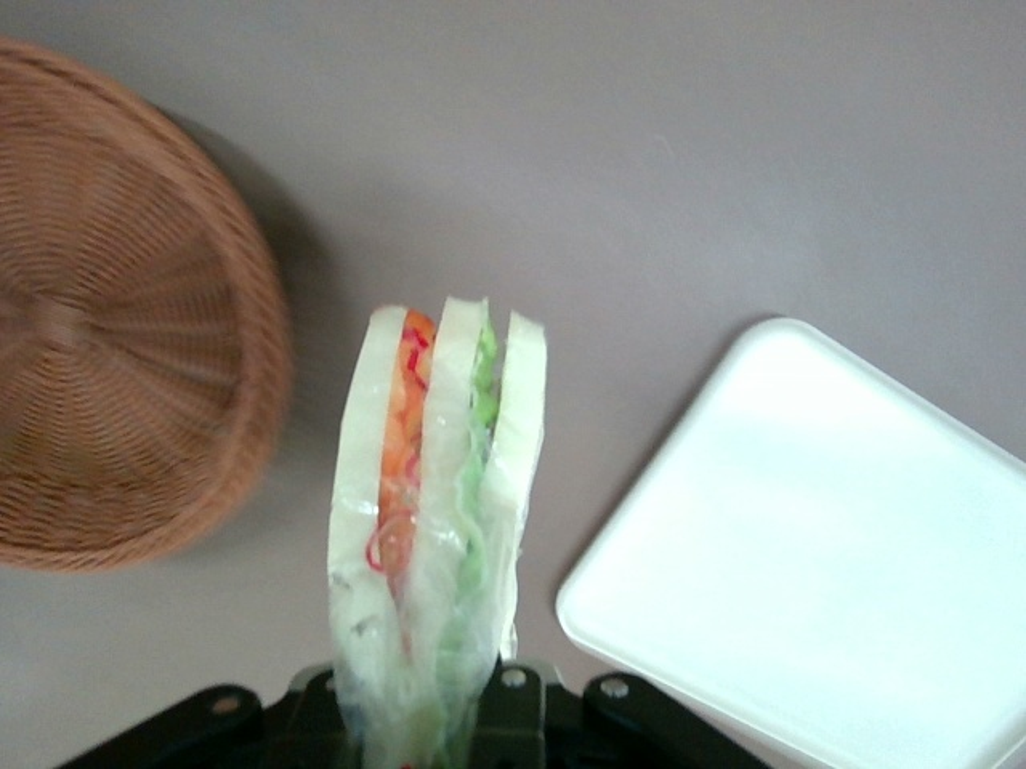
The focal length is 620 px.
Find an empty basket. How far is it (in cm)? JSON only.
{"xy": [111, 319], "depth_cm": 37.2}
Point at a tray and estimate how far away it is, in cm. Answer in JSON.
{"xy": [819, 547], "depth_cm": 43.4}
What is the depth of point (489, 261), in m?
0.378
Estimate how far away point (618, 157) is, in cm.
36.1
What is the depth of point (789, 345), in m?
0.392
